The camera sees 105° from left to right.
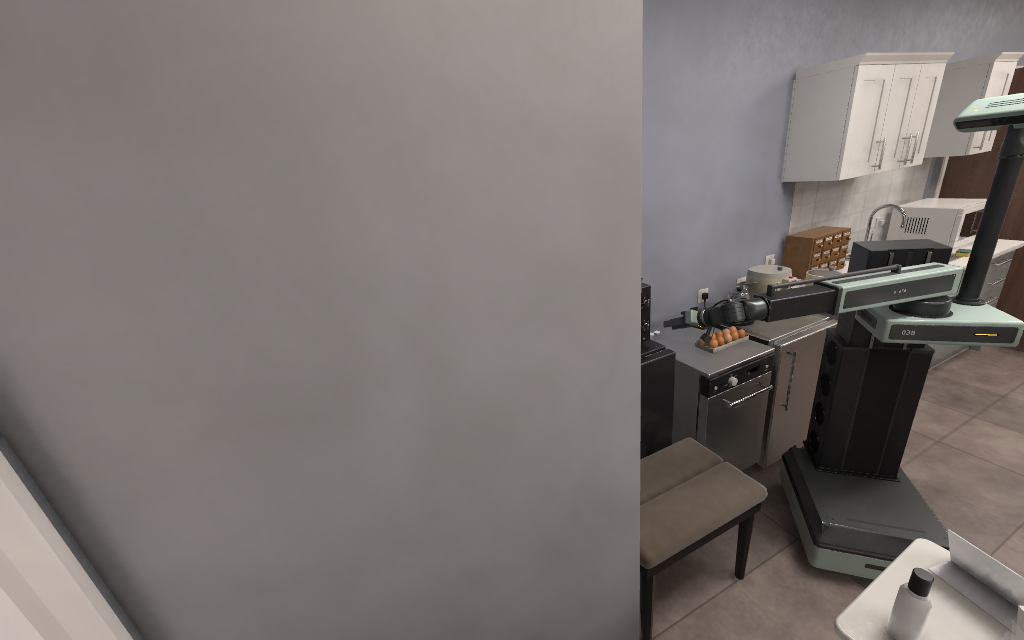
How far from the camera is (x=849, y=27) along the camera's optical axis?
234.2cm

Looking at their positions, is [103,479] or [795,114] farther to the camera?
[795,114]

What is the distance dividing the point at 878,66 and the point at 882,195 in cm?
134.0

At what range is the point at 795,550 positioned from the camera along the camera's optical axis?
1.805 m

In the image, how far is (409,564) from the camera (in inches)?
33.11

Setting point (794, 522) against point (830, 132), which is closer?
point (794, 522)

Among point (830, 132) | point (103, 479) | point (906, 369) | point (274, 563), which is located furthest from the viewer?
point (830, 132)

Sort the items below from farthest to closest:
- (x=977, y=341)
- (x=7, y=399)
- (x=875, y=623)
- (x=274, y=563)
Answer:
(x=977, y=341) > (x=875, y=623) > (x=274, y=563) > (x=7, y=399)

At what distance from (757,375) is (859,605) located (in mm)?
1236

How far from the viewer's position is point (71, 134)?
18.09 inches

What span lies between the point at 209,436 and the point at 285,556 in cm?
27.8

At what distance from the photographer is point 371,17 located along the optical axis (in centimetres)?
54.8

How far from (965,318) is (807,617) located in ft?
4.085

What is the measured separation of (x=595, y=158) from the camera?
75.5 cm

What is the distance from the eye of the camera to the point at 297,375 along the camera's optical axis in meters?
0.639

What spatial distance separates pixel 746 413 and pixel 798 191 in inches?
62.03

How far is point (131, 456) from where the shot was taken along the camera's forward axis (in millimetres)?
574

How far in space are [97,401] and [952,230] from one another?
4326mm

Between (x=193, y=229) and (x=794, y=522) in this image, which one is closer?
(x=193, y=229)

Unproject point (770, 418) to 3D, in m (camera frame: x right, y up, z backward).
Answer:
(1.377, -0.525, -2.105)

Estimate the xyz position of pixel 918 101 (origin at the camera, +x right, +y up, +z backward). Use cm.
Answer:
(235.8, 126.7, -229.2)

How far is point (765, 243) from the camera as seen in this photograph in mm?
2574

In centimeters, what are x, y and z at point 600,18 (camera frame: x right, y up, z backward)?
(15.3, 52.1, -68.3)
